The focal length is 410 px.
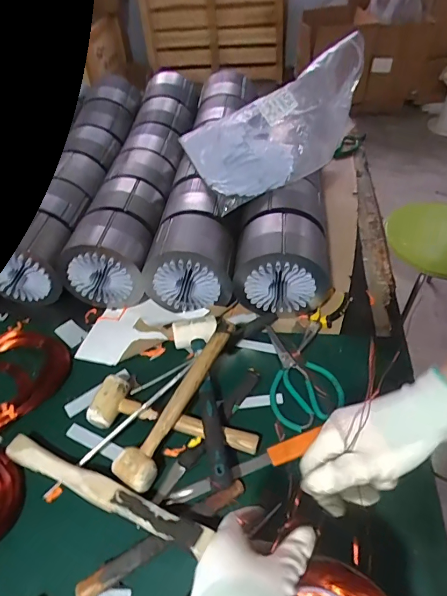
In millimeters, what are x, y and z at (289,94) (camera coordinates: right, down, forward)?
(125, -383, 775)

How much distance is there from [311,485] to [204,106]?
3.281 ft

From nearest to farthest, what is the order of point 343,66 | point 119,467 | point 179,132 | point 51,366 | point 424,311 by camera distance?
point 119,467 → point 51,366 → point 343,66 → point 179,132 → point 424,311

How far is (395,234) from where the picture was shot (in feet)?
5.21

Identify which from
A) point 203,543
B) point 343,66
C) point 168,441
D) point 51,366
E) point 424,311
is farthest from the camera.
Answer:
point 424,311

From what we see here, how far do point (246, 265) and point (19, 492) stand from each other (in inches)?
19.26

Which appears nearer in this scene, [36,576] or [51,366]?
[36,576]

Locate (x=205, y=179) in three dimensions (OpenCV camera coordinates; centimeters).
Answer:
(-3.5, -23.2, 80.5)

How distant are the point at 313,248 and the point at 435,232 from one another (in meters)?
1.08

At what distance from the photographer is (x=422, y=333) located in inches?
68.33

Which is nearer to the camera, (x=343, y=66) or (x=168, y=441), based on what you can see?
(x=168, y=441)

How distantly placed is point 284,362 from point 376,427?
1.165 ft

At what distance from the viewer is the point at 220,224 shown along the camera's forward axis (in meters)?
0.76

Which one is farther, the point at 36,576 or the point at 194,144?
the point at 194,144

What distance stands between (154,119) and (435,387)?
935 mm

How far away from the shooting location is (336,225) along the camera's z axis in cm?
91.7

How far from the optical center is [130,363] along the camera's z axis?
0.71m

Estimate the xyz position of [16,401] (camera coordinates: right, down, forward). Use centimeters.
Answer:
(-34.1, 17.0, 67.7)

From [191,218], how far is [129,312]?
217 millimetres

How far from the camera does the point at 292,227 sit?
2.278 ft

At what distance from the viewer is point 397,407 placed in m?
0.33

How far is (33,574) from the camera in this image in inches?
20.34

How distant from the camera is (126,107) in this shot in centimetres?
110.0
